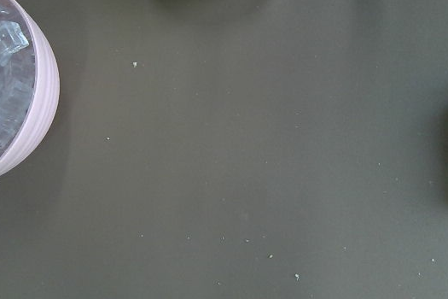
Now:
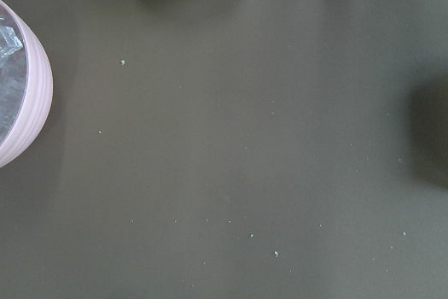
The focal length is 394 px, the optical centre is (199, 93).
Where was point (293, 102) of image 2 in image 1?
[319, 116]
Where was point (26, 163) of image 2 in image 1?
[26, 169]
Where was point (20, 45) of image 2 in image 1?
[26, 43]
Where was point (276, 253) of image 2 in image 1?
[297, 276]
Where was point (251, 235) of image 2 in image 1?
[270, 255]
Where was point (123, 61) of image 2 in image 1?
[135, 63]
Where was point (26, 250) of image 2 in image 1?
[25, 263]
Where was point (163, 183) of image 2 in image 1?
[176, 196]
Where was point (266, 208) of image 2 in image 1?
[287, 227]
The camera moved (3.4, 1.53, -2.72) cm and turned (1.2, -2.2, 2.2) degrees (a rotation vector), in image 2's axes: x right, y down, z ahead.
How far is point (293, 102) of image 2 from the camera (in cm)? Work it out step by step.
Match in image 1: (319, 116)
Lens distortion: small
Corrected for the turn = (319, 116) rotated by (-1.2, 2.2, -2.2) degrees = (337, 120)
Disparity in x = 337 − 293 = 44 px
Pixels from centre = 337 − 199 = 138 px
Depth = (focal length × move right − pixels from centre × move ahead) / disparity = (394 × 3.4 − 138 × (-2.72)) / 44 = (1339.6 − (-375.36)) / 44 = 1714.96 / 44 = 39.0 cm
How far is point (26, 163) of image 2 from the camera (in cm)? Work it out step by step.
Match in image 1: (26, 169)
Lens distortion: small
Corrected for the turn = (26, 169) rotated by (-1.2, 2.2, -2.2) degrees = (46, 183)
Disparity in x = 46 − 26 = 20 px
Pixels from centre = 46 − 199 = -153 px
Depth = (focal length × move right − pixels from centre × move ahead) / disparity = (394 × 3.4 − (-153) × (-2.72)) / 20 = (1339.6 − 416.16) / 20 = 923.44 / 20 = 46.2 cm
